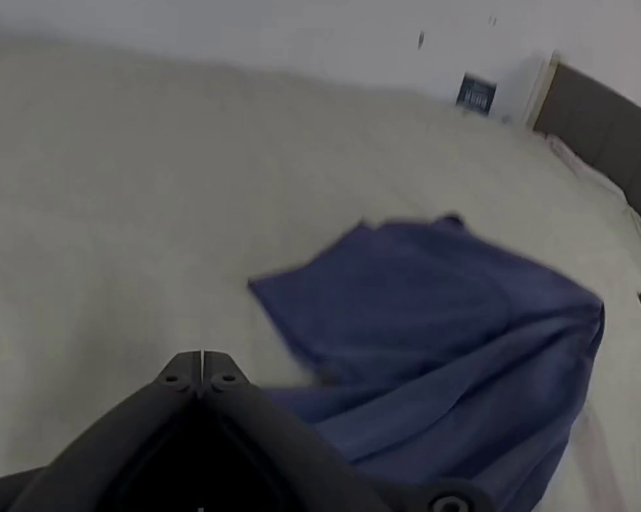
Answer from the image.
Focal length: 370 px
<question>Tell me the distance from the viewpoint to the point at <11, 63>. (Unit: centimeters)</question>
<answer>47.1</answer>
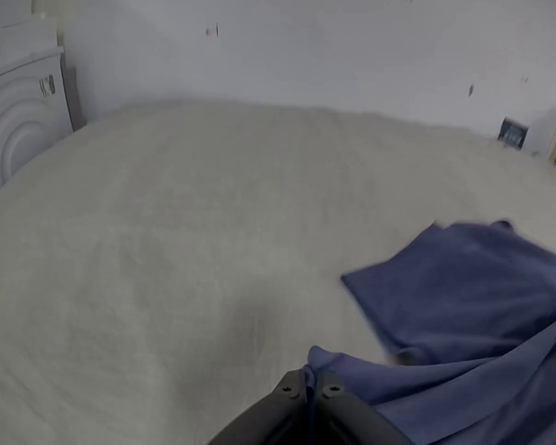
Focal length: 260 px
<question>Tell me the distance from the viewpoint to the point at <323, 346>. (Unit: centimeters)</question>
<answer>17.3</answer>
